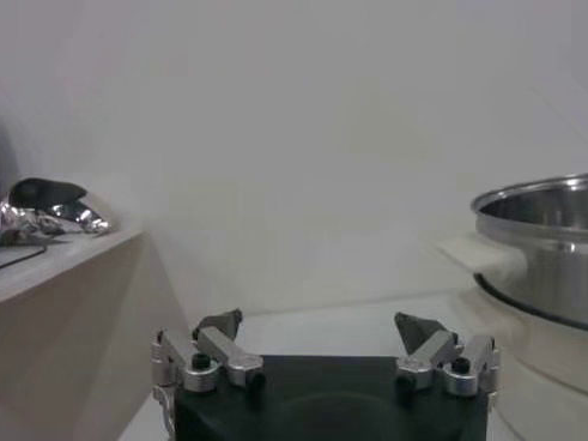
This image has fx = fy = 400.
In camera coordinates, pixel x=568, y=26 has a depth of 62.1cm.
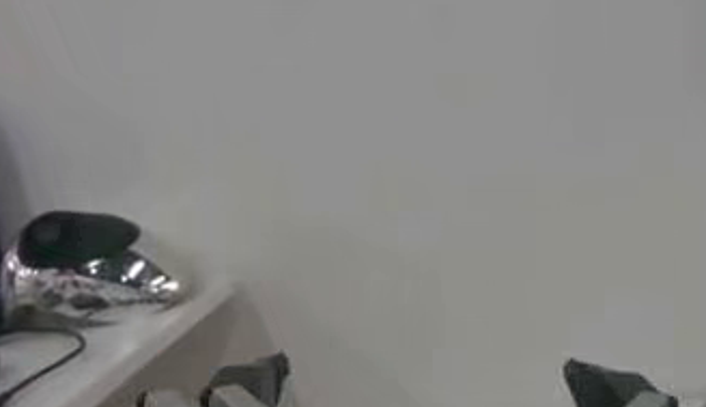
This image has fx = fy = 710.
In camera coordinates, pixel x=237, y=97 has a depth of 74.7cm.
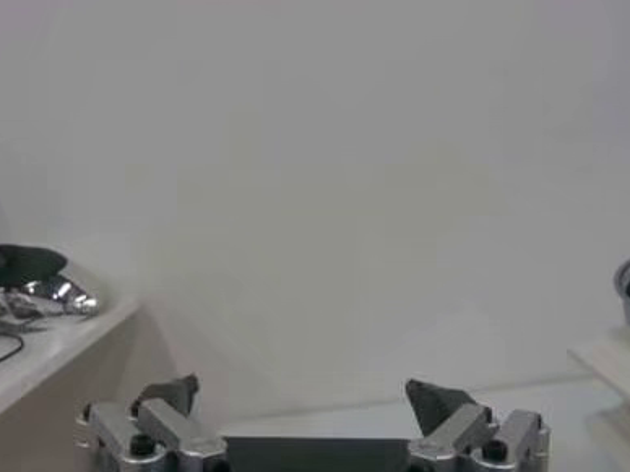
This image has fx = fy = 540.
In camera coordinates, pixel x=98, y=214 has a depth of 74.5cm.
